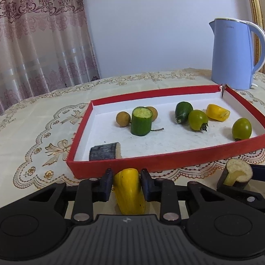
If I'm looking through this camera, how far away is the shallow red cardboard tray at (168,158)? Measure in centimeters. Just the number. 16.7
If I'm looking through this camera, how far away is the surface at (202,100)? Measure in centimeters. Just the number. 32.1
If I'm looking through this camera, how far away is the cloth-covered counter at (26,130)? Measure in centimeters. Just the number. 32.6
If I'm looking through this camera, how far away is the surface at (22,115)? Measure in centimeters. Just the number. 42.1
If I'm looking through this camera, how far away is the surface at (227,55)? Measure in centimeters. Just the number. 35.6
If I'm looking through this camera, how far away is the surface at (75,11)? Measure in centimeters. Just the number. 89.7
